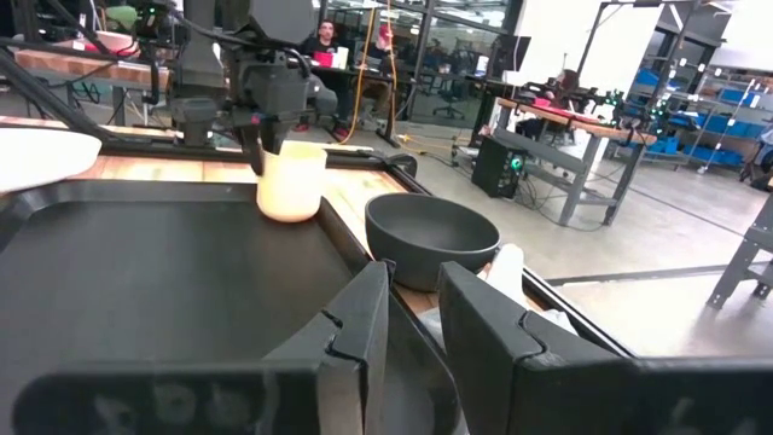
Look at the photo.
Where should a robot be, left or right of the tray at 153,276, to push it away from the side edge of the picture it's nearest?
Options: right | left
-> left
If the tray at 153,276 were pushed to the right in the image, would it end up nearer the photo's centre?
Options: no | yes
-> yes
